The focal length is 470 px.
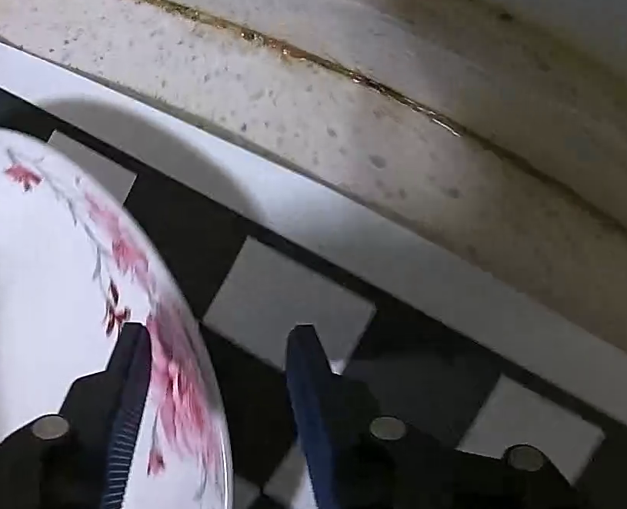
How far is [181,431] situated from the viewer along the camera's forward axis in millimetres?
131

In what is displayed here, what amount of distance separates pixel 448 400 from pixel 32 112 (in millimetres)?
174

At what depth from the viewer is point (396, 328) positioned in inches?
5.35

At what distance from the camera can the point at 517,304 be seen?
132 mm

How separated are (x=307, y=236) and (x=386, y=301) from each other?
0.030m

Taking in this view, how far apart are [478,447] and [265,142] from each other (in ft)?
0.393

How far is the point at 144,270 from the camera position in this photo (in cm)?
12.4

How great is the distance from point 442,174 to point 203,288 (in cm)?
8.5

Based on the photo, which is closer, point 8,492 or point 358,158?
point 8,492

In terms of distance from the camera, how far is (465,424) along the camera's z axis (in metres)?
0.132

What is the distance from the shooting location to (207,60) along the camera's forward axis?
0.516ft

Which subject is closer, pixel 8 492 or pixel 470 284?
pixel 8 492

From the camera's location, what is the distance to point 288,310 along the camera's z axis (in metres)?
0.137

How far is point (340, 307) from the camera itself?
13.7 cm

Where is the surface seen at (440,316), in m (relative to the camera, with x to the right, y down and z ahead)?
(0.037, 0.018, 0.134)

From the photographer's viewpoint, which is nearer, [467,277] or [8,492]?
[8,492]

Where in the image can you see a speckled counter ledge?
[296, 39]

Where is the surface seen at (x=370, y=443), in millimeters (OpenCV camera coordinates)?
(11, 34, 80)
